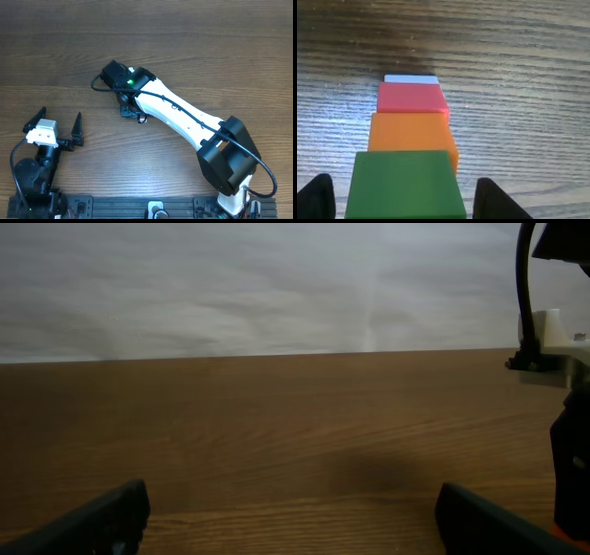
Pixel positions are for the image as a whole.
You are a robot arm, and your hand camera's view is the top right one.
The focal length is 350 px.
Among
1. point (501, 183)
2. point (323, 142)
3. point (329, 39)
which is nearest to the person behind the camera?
point (329, 39)

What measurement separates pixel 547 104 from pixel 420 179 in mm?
121

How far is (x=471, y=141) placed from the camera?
0.189 meters

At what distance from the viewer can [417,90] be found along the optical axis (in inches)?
5.42

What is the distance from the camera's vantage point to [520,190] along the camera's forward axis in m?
0.207

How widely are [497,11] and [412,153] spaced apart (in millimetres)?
98

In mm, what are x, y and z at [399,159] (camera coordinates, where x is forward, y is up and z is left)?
(89, -13, 12)

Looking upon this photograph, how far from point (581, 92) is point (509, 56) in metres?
0.045

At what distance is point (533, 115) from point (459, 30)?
6.2 cm

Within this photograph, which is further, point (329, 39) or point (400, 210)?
point (329, 39)

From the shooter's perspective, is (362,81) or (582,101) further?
(582,101)

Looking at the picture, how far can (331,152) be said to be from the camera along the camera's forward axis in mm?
179

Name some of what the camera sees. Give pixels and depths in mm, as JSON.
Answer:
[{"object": "green cube", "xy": [404, 202], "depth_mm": 76}, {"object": "orange cube", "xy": [409, 131], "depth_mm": 105}, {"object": "red cube", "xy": [410, 95], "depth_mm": 132}]

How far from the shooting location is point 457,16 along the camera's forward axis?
0.528 feet

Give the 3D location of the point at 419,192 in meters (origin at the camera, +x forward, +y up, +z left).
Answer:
(0.079, -0.019, 0.006)

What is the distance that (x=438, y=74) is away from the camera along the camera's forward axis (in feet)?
0.561

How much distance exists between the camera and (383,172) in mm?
84

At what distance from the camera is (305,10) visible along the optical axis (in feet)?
0.486
